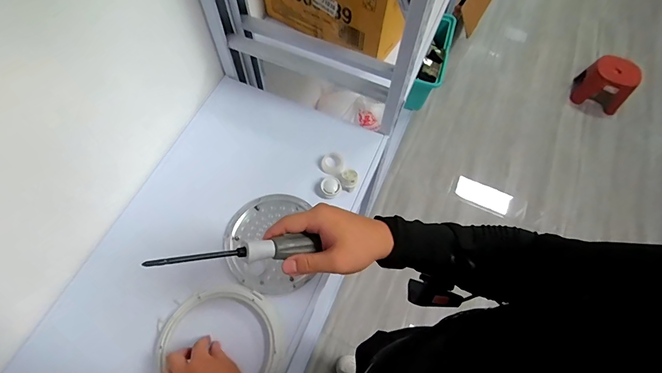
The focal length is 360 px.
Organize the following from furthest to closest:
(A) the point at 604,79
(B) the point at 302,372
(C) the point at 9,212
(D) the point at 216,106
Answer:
1. (A) the point at 604,79
2. (B) the point at 302,372
3. (D) the point at 216,106
4. (C) the point at 9,212

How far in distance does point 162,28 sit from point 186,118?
0.198 metres

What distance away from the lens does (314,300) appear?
63.3 cm

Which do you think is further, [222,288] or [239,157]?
[239,157]

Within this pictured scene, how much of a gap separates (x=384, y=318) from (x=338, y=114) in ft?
2.936

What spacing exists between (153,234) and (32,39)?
0.384 m

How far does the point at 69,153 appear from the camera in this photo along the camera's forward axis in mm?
644

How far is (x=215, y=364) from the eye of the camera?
1.700 ft

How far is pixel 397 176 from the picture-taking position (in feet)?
5.692

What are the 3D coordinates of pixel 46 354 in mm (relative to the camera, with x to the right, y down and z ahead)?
(-442, 261, 560)

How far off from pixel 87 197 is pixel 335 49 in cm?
57.0

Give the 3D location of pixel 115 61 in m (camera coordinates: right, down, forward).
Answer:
(-0.380, -0.221, 0.636)

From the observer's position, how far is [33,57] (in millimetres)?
558

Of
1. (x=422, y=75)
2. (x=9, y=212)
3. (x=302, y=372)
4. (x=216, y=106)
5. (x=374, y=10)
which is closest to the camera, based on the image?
(x=9, y=212)

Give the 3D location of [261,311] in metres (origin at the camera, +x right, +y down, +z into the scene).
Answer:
(-0.114, 0.207, 0.595)

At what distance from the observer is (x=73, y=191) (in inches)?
25.86

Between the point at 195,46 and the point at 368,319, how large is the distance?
4.064ft

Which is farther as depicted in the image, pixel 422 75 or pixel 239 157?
pixel 422 75

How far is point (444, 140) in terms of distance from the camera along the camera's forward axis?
6.100 feet

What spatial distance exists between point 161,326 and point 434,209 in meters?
1.428

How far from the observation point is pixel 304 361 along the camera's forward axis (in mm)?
1415

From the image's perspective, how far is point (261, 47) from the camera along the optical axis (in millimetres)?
769

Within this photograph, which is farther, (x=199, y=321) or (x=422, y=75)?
(x=422, y=75)
